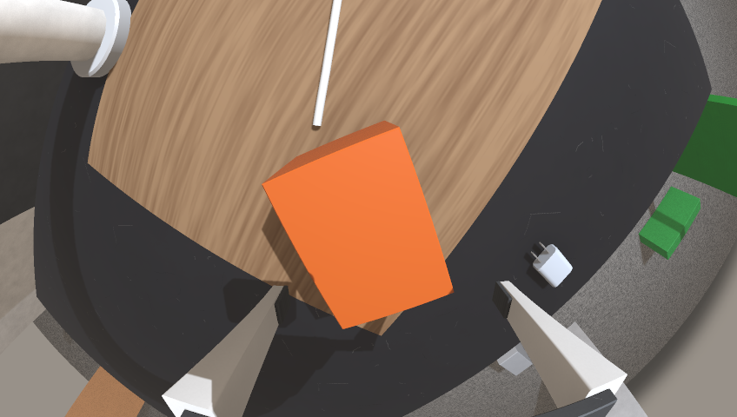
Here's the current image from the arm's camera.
Operator: The gripper must shift which way to line up with the box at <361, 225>, left or right?
Robot: Left
Operator: Estimate the sideways and vertical offset of the surface at <449, 53> from the gripper's line of sight. Report lengths in metres.
Robot: Right: 0.050m, then up: 0.140m
Operator: What's the left-right separation from the fingertips to the charger in metres?
Robot: Right: 0.174m
Operator: Compute the up-down displacement of the box from the gripper's pointing axis in the gripper frame. Report lengths in metres.
Robot: Up: 0.027m
